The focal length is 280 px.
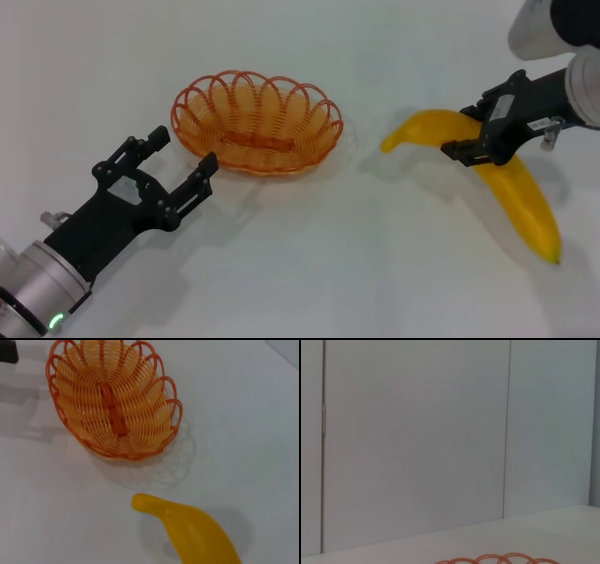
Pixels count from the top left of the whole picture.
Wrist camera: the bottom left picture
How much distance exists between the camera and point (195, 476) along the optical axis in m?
0.281

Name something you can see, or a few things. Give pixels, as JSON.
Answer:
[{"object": "banana", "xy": [195, 533]}]

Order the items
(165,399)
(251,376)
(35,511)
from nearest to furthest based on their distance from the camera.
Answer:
(35,511) < (165,399) < (251,376)

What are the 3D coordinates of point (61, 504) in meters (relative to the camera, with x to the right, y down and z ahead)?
(-0.080, 0.046, 0.252)

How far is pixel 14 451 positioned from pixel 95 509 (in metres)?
0.100

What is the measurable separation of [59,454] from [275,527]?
0.216 m

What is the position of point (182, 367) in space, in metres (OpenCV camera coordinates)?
(0.039, -0.109, 0.364)

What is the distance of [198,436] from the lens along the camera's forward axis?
1.011 ft

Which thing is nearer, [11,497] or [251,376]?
[11,497]

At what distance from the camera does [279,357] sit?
0.397 m

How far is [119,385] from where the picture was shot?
32.3 centimetres

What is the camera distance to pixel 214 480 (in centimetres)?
28.1

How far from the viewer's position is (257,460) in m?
0.299

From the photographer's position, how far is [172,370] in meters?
0.360

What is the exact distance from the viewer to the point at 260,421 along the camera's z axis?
0.329m

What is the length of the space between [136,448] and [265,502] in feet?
0.442

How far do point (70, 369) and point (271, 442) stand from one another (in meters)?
0.233

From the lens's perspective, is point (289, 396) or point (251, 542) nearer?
point (251, 542)
